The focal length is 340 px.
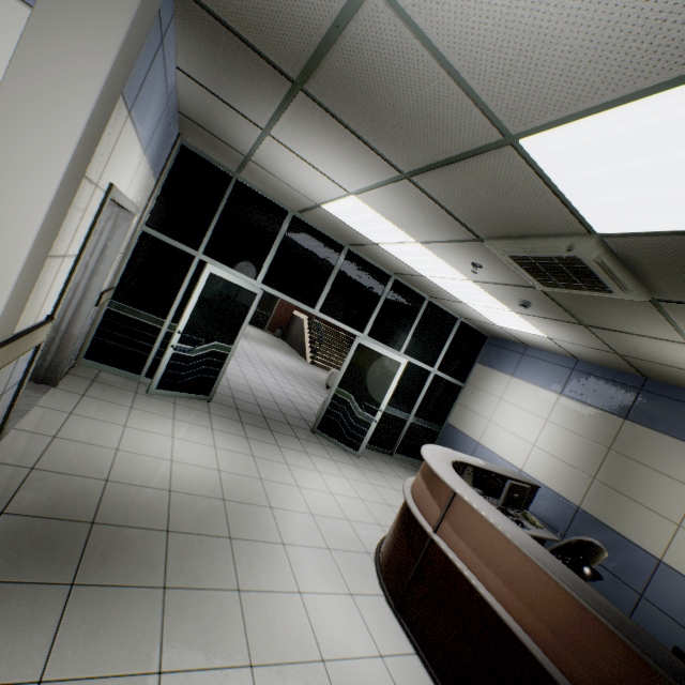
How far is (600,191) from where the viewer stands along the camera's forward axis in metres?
1.91

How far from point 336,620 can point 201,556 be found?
1114mm

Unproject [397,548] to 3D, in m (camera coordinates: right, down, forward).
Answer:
(0.51, 1.92, 3.19)

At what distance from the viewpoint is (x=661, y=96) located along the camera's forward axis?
51.1 inches

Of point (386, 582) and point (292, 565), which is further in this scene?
point (386, 582)

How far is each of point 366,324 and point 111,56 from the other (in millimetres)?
5097

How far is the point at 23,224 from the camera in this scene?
156 centimetres

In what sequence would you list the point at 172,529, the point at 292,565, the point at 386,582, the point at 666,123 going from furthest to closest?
the point at 386,582
the point at 292,565
the point at 172,529
the point at 666,123

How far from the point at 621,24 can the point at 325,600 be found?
3.61m

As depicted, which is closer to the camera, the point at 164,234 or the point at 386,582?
the point at 386,582

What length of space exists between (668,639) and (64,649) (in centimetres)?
598

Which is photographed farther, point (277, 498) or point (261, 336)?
point (261, 336)

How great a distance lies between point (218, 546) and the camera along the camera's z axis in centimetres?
271

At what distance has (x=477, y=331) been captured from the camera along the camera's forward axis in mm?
7523

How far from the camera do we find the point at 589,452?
532cm

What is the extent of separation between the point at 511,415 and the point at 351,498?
3767 mm

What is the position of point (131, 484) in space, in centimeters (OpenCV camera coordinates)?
(-180, 120, 291)

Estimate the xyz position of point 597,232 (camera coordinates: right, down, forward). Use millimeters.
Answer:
(1699, -730, 2279)

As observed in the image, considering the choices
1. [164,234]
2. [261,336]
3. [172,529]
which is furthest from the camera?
[261,336]

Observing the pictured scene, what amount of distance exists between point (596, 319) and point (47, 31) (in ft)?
15.7

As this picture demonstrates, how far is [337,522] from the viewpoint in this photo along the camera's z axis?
3.83m

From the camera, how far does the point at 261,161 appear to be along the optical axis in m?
3.91

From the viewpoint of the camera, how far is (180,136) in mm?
4336
